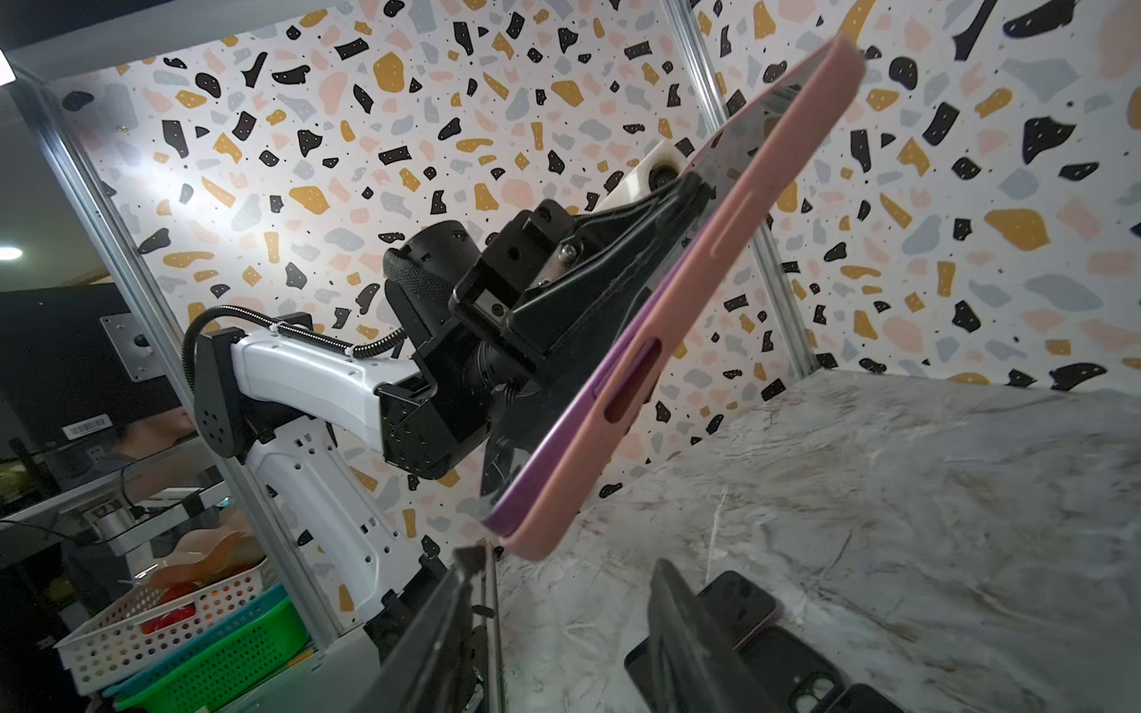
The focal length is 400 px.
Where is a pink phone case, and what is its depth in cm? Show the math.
Position in the image: (829, 75)
Opposite edges: (512, 550), (849, 42)
Span in the image = sqrt((849 - 512)^2 + (550 - 42)^2) = 610 px
Real span: about 13.9 cm
Distance from the camera = focal length * real span / span in the image = 400 * 13.9 / 610 = 9.1 cm
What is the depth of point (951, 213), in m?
0.52
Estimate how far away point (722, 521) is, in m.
0.52
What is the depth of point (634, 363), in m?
0.10
